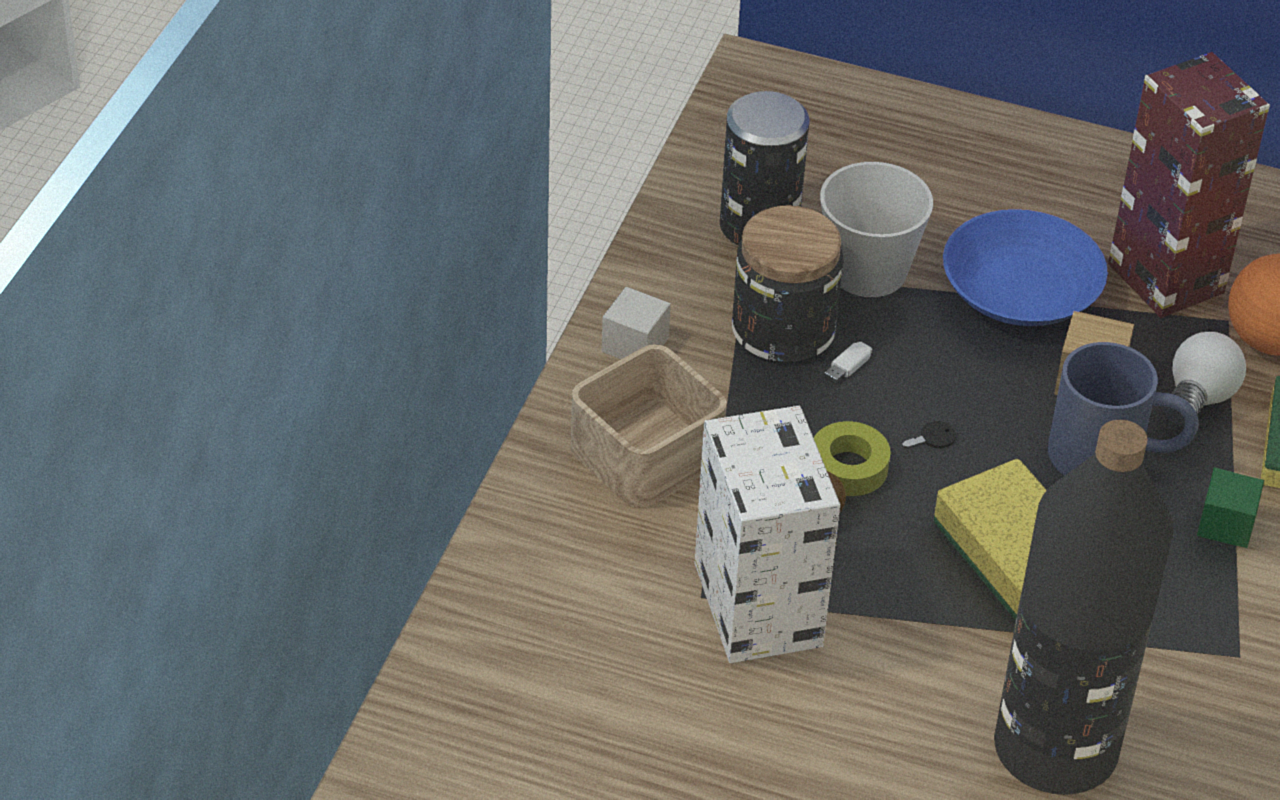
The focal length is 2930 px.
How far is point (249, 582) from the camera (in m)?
2.28
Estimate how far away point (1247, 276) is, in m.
2.31
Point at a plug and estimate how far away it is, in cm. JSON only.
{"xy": [848, 361], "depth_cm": 230.3}
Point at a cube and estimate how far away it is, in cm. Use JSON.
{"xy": [634, 323], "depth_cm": 228.1}
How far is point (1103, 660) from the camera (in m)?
1.92
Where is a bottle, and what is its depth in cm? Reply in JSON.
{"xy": [1084, 618], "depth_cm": 189.2}
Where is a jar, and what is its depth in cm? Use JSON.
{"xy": [787, 284], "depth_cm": 225.1}
